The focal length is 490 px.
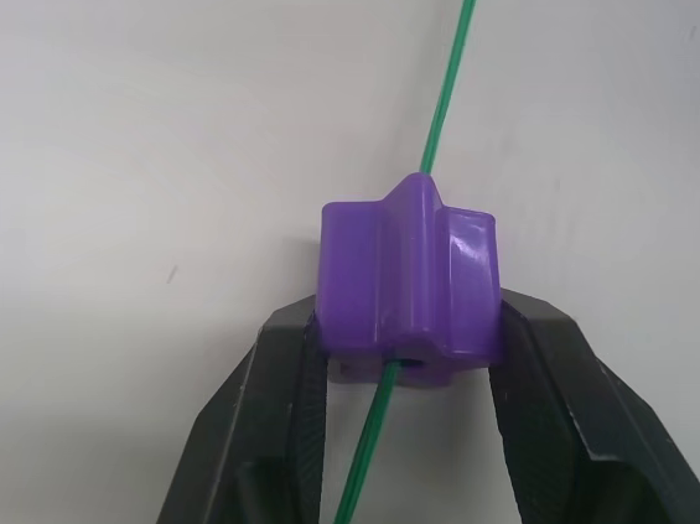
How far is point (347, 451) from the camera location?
0.088 meters

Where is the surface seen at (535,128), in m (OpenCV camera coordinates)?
(0.046, -0.033, 0.120)

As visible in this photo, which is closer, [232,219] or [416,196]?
[416,196]

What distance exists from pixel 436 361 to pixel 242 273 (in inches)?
1.90

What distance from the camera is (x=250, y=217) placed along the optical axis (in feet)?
0.369

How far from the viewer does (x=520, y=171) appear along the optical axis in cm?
11.6

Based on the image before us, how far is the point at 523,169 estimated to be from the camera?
0.383 ft

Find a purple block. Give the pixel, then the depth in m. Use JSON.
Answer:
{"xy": [408, 290], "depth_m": 0.077}

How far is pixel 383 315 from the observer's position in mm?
81

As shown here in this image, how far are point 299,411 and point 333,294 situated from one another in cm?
2.5

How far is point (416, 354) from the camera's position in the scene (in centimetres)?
8.2

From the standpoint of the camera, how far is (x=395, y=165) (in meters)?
0.116

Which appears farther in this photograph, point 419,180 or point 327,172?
point 327,172

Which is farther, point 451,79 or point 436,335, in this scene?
point 451,79

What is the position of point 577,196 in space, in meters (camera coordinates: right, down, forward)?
(0.055, -0.016, 0.116)

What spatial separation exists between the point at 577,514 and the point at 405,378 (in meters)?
0.040

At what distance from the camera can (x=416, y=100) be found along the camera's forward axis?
121 millimetres

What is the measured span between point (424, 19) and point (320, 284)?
8.3 cm
